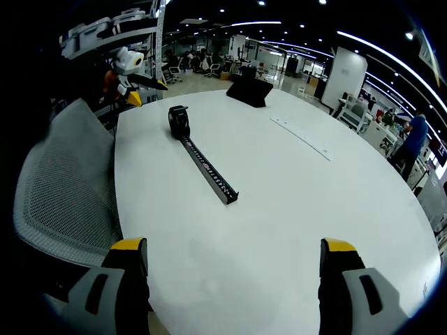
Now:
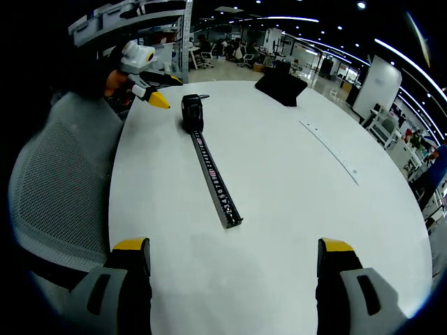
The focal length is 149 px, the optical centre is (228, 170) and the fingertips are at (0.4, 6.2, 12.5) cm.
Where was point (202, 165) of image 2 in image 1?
[196, 162]
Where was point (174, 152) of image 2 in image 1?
[168, 157]
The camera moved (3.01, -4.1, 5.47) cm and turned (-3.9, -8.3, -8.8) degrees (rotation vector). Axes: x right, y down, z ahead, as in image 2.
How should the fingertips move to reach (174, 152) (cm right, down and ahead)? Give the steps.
In image 1: (168, 157)
Lens distortion: small
Corrected for the turn = (168, 157) rotated by (3.9, 8.3, 8.8) degrees = (195, 140)
Disparity in x = 195 - 174 = 21 px
Pixels from centre = 195 - 228 = -33 px
Depth = (focal length · move right - pixels from centre · move ahead) / disparity = (149 · 3.01 - (-33) · 5.47) / 21 = (448.49 - (-180.51)) / 21 = 629 / 21 = 30.0 cm
Right of the camera ≈ -11.5 cm
Down from the camera ≈ -3.9 cm
From the fingertips = (right, down, depth) - fingertips = (-11.5, -3.9, 30.0) - (0.4, 6.2, 12.5) = (-11.9, -10.1, 17.5) cm
Between the fingers? no
